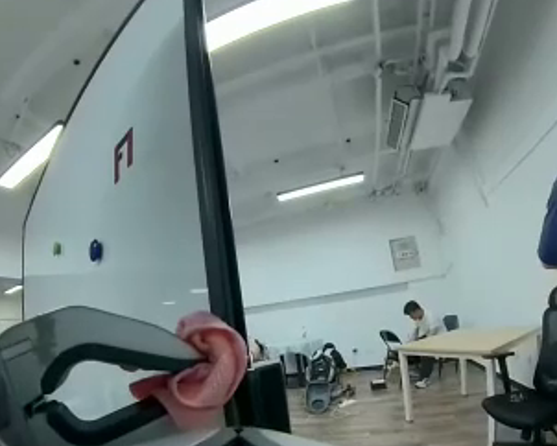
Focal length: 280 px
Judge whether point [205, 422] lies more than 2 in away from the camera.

yes

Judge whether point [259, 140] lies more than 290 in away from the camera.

no

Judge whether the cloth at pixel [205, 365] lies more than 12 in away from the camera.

no

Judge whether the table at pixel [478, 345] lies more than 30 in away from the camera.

yes

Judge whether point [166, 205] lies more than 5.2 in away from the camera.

yes

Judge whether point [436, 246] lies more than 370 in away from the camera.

no

